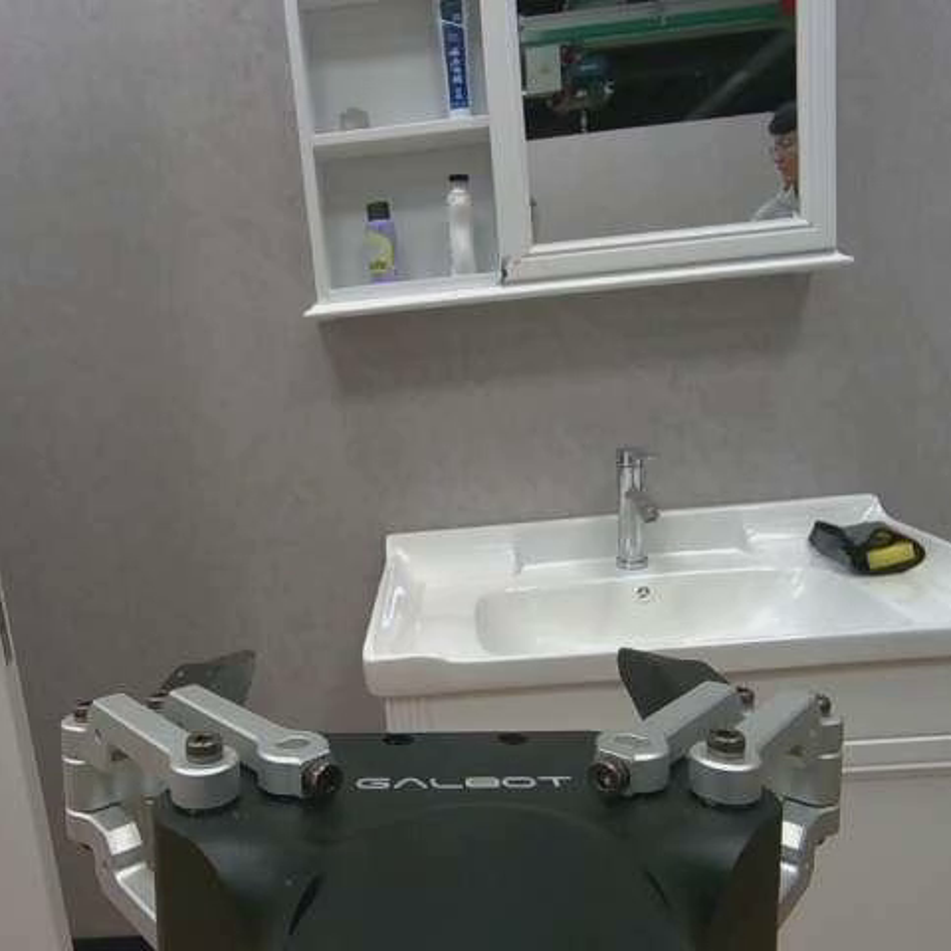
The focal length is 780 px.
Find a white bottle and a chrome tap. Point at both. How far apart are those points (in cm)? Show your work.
White bottle: pixel (458, 199), depth ≈ 21.8 cm
Chrome tap: pixel (638, 510), depth ≈ 22.4 cm
Gap in the image plane ≈ 10.2 cm
Depth gap = 22.4 − 21.8 = 0.6 cm
Straight-line distance = √(gap in the image plane² + depth gap²) = √(10.2² + 0.6²) = 10.2 cm
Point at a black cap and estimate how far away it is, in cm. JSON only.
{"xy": [783, 119], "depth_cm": 20.9}
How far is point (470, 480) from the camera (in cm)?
23.3
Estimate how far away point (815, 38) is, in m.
0.201
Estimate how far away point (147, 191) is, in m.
0.220
